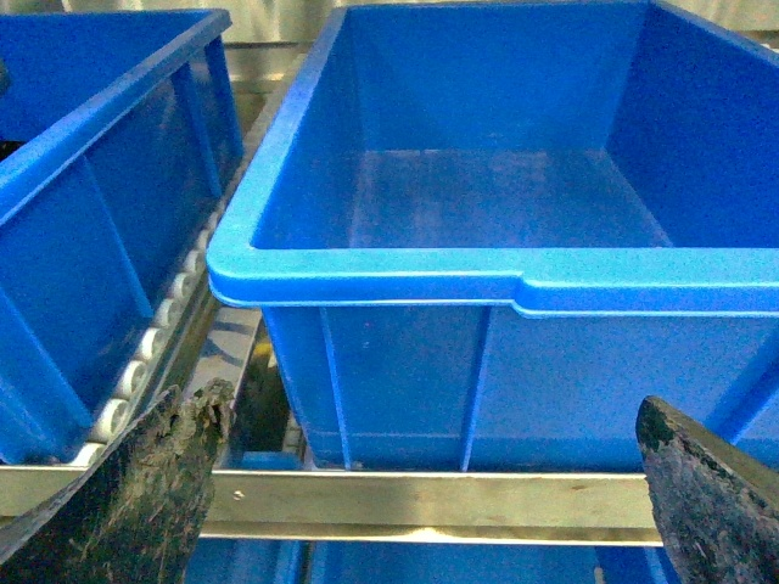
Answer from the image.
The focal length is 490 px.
Which way is the empty blue box @ [366, 284], left or right of the gripper jaws?
A. right
B. left
B. left
Tell me whether the jaws would still fall short of the empty blue box @ [366, 284] once pushed 10 centimetres along their axis.
A. Yes
B. No
B. No
